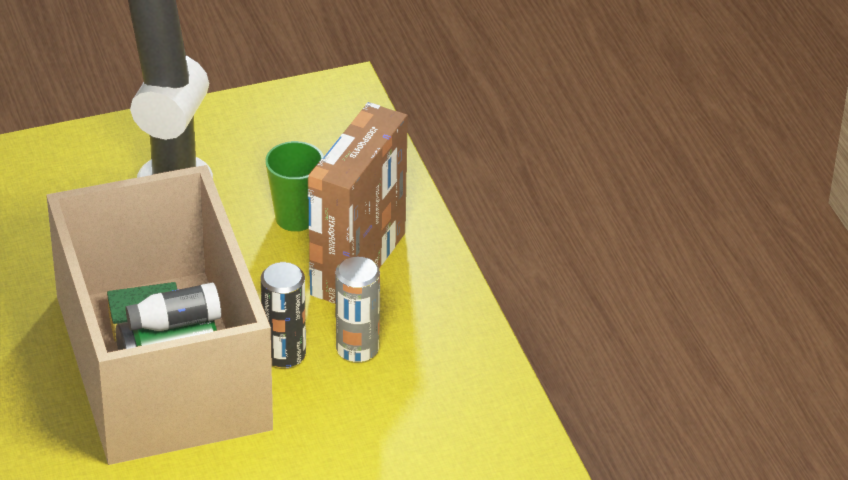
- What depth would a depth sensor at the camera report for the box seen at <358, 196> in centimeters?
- 314 cm
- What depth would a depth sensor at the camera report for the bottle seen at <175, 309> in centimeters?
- 305 cm
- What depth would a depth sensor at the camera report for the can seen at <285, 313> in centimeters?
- 309 cm
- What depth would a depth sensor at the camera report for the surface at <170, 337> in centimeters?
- 308 cm
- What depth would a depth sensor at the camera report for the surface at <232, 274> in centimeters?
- 308 cm
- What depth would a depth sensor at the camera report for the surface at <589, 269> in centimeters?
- 445 cm
